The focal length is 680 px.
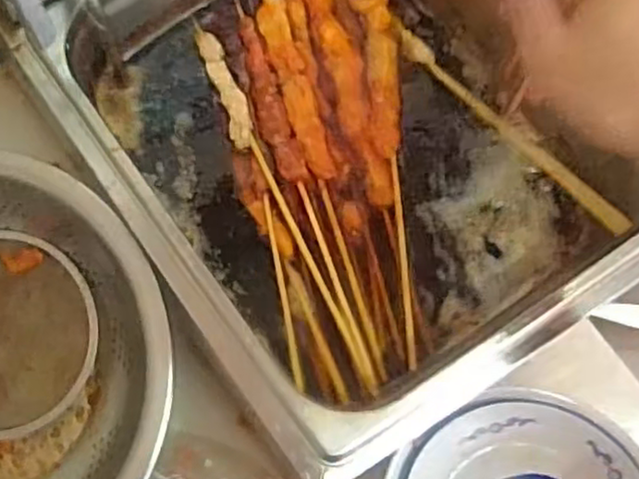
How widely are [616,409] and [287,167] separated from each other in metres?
0.310

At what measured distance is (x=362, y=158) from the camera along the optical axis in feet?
1.573

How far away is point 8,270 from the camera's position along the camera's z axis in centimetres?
43.7

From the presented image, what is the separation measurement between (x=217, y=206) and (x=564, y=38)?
234mm

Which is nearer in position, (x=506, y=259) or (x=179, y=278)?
(x=179, y=278)

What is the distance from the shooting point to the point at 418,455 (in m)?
0.438

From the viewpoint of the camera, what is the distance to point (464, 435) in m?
0.447

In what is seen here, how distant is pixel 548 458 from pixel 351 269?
0.560ft

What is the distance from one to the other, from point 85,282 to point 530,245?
290mm

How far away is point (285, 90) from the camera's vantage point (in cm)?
48.4

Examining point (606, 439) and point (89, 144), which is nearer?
point (89, 144)

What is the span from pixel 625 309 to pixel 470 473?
0.723ft

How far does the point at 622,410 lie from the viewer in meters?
0.549

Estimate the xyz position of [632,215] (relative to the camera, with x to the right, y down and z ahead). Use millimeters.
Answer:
(168, -9, 425)

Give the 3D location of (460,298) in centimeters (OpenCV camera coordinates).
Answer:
(8.5, 3.9, 45.4)

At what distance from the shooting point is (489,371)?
15.08 inches

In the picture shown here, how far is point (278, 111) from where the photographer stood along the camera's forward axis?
0.476 m

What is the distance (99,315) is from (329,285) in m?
0.153

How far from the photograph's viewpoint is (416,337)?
17.55 inches

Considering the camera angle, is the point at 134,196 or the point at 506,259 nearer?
the point at 134,196

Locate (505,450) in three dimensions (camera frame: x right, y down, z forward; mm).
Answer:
(116, 136, 449)
